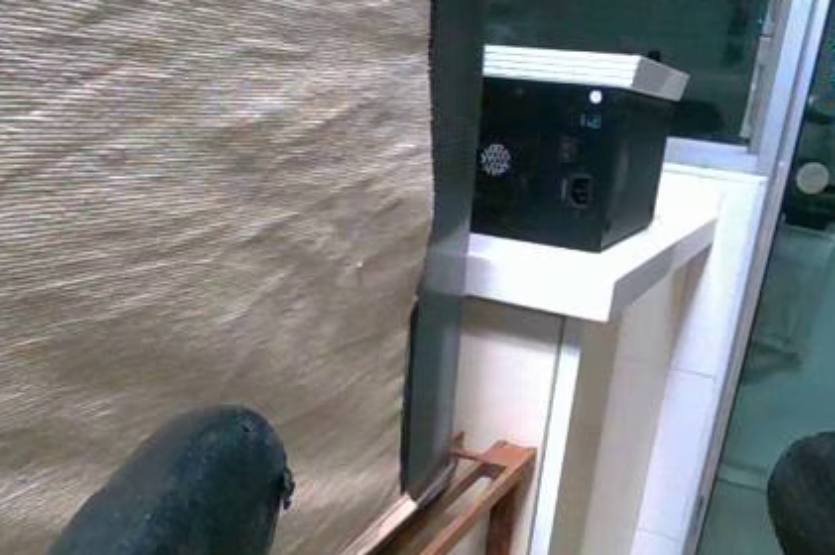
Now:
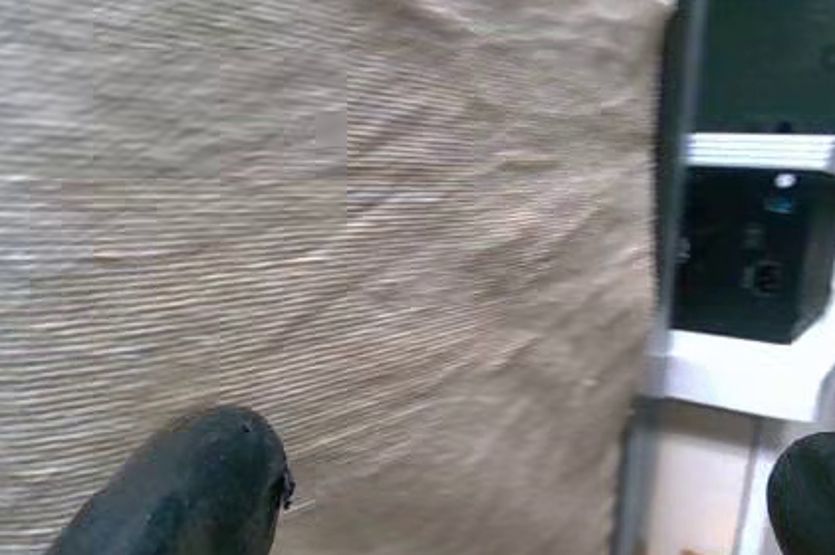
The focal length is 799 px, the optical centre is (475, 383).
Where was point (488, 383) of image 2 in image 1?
[240, 251]
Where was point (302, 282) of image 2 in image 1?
[21, 138]
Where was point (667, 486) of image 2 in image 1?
[488, 383]
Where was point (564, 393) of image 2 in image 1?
[331, 270]
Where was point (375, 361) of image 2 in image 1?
[108, 218]
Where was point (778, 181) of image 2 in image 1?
[589, 97]
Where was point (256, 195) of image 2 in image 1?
out of view
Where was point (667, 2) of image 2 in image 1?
out of view
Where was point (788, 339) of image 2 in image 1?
[598, 248]
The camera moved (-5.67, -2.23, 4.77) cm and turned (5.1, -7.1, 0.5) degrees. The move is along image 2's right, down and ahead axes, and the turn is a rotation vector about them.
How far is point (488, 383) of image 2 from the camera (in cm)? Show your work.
Same point in image 1: (240, 251)
Lens distortion: small
Without the rotation = (240, 251) rotated by (-5.1, 7.1, -0.5) degrees = (345, 327)
Disparity in x = 345 - 488 = -143 px
Pixels from centre = 345 - 475 = -130 px
Depth = (focal length · move right - pixels from centre · move ahead) / disparity = (799 · (-5.67) - (-130) · 4.77) / (-143) = (-4530.33 - (-620.1)) / (-143) = -3910.23 / (-143) = 27.3 cm
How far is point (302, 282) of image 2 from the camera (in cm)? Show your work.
Same point in image 1: (21, 138)
Lens distortion: small
Without the rotation = (21, 138) rotated by (-5.1, 7.1, -0.5) degrees = (150, 229)
Disparity in x = 150 - 302 = -152 px
Pixels from centre = 150 - 475 = -325 px
Depth = (focal length · move right - pixels from centre · move ahead) / disparity = (799 · (-5.67) - (-325) · 4.77) / (-152) = (-4530.33 - (-1550.25)) / (-152) = -2980.08 / (-152) = 19.6 cm
